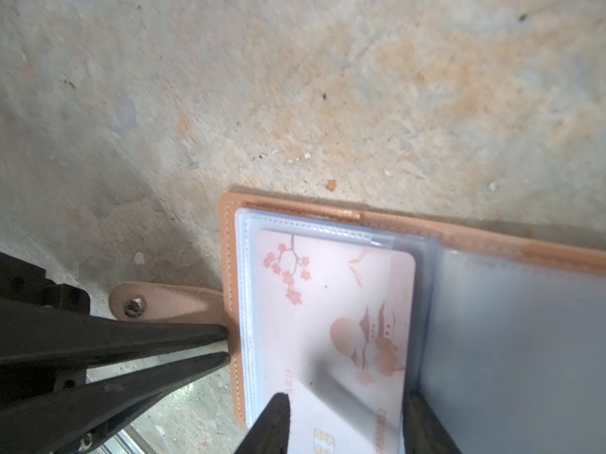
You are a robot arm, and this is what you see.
| remaining gripper advance to the pale pink credit card at (334, 290) (millimetres) | 17 |
| the pale pink credit card at (334, 290) lateral offset from the jaws (millimetres; positive means right) | -4 |
| EE vertical move in image to aim at the pale pink credit card at (334, 290) | up |
